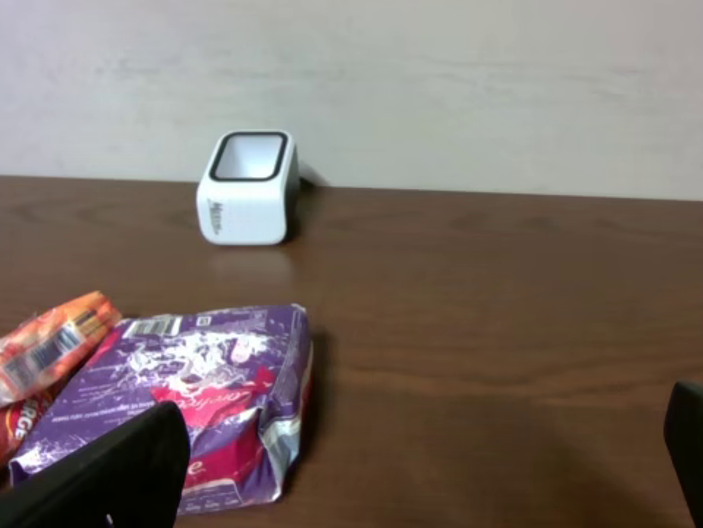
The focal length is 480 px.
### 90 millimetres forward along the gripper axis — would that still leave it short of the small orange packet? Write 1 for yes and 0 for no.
1

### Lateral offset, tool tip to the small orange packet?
217 millimetres to the left.

